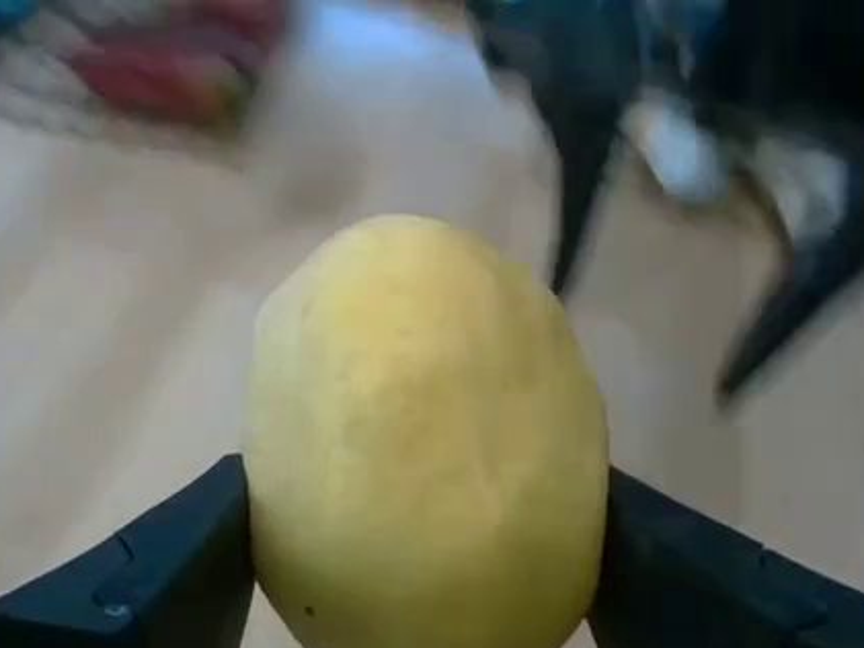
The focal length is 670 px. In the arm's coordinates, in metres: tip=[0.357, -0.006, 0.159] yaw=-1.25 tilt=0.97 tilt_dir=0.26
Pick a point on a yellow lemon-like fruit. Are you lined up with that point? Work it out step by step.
Yellow lemon-like fruit: pixel (427, 439)
Where the gripper would land, going straight down: (401, 491)
Offset right in the picture ≈ -0.001 m
Offset up in the picture ≈ -0.007 m (measured in the arm's xy plane; from this camera angle, the point appears above the landing spot)
Picture right, in the arm's axes = (cos(yaw), sin(yaw)) = (cos(-1.25), sin(-1.25)) = (0.315, -0.949)
Picture up, in the arm's axes = (-sin(yaw), cos(yaw)) = (0.949, 0.315)
Move = offset right × picture right + offset up × picture up = -0.001 × (0.315, -0.949) + (-0.007) × (0.949, 0.315) = (-0.007, -0.001) m
Goal = tip + move = (0.357, -0.006) + (-0.007, -0.001) = (0.350, -0.007) m
Length of the move = √((-0.007)² + (-0.001)²) = 0.007 m
Lined up (within 0.02 m)? 0.007 < 0.02, so yes
